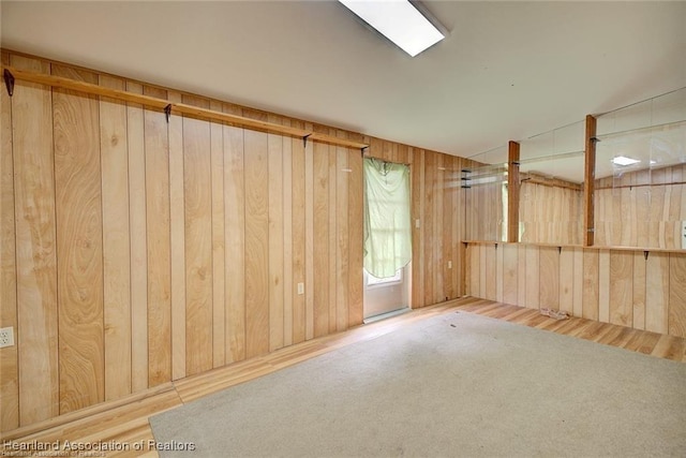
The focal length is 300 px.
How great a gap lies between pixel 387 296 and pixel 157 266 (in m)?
2.63

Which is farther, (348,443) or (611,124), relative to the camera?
(611,124)

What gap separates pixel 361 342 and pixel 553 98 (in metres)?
2.83

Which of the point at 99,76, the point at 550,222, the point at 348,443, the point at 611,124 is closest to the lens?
the point at 348,443

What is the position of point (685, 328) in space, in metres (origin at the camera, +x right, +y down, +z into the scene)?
(3.39, 0.99, 2.93)

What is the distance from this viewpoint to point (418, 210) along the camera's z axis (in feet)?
13.3

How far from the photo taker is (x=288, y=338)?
2.87m

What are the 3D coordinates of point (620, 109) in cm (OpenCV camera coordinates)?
(276, -119, 295)

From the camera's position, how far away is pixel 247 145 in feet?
8.46

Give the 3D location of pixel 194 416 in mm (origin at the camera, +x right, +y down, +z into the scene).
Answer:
(-917, 1159, 1827)

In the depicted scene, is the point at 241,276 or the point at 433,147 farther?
the point at 433,147

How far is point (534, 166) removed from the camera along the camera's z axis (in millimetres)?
4219

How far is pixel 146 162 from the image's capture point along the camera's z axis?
2.14 metres

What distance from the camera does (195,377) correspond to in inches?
91.1

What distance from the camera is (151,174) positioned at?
216 cm

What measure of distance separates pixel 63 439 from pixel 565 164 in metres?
5.55

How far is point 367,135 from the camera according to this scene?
135 inches

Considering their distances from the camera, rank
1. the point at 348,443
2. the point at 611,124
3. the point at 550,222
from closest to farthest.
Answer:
the point at 348,443 → the point at 611,124 → the point at 550,222

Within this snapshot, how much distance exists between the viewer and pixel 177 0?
1.42 meters

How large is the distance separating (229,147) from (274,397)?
1.95 metres

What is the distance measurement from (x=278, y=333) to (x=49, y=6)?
2595mm

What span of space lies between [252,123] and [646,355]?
395 cm

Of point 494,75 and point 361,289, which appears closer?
point 494,75
